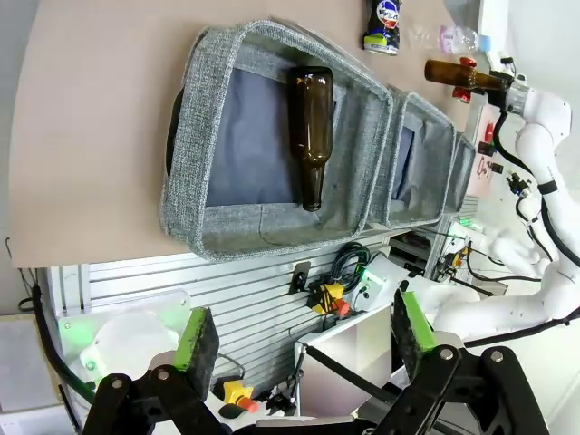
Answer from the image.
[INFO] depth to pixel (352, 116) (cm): 46.8
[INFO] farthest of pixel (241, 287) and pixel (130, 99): pixel (241, 287)
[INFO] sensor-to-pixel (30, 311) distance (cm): 80.8
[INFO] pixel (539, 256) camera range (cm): 156.6
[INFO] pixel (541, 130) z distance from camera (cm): 57.2
